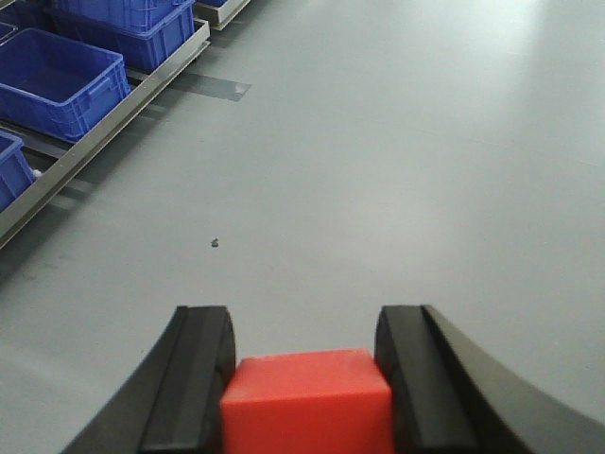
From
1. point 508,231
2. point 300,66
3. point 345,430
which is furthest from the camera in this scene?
point 300,66

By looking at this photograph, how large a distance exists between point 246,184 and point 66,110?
23.73 inches

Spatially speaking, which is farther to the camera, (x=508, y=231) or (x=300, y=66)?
(x=300, y=66)

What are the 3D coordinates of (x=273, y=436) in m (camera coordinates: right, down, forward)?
(-0.006, 0.047, 0.096)

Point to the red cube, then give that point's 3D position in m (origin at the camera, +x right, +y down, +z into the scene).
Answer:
(307, 402), at (0.001, 0.039, 0.096)

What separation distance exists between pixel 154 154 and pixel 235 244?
0.595 metres

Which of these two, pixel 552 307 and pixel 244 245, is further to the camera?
pixel 244 245

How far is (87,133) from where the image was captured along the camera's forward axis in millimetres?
1568

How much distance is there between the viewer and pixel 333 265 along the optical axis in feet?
4.432

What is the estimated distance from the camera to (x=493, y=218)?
1.388m

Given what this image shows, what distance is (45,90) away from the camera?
1729 mm

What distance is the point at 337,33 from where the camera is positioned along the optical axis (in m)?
2.247

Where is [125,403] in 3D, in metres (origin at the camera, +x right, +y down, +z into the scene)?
(-0.033, 0.036, 0.088)

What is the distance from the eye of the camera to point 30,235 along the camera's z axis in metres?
1.588

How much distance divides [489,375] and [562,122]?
180.4 centimetres

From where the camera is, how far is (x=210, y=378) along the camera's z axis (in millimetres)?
96

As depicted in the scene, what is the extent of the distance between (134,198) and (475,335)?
46.57 inches

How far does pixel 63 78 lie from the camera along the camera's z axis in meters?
1.767
